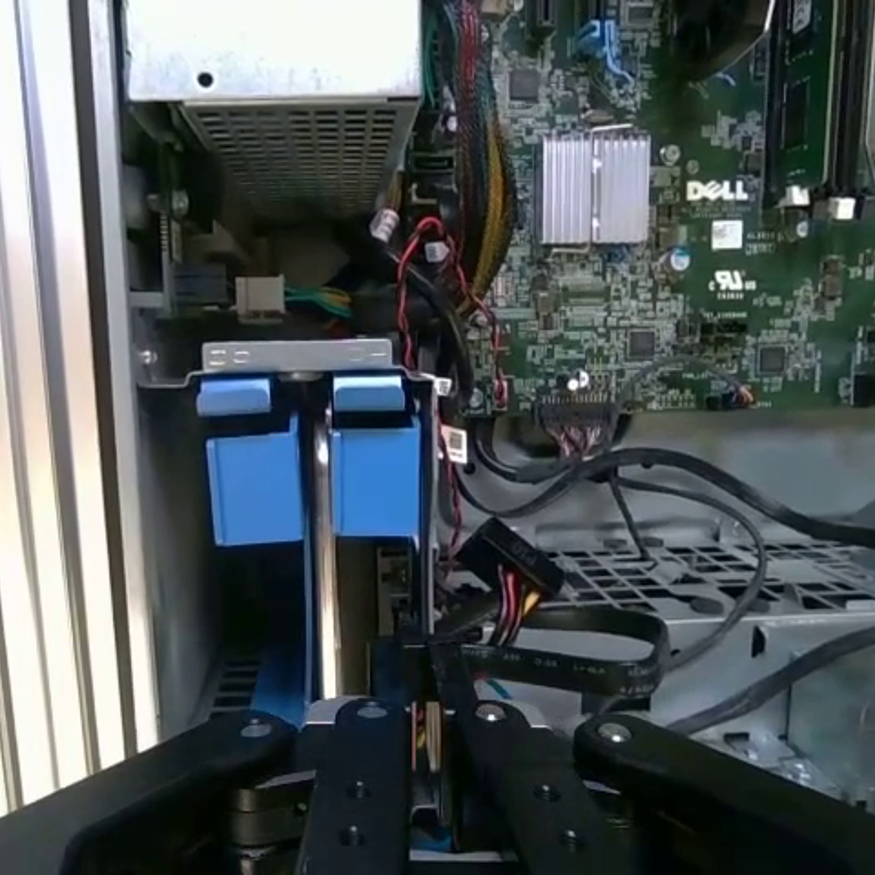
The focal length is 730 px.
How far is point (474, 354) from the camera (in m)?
0.30
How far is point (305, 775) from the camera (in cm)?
9.7
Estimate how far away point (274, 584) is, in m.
0.30
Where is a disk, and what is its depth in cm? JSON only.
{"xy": [374, 478], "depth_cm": 17.3}
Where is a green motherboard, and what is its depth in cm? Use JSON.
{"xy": [686, 239], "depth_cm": 30.3}
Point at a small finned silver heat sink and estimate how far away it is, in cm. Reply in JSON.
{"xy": [595, 188], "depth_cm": 29.3}
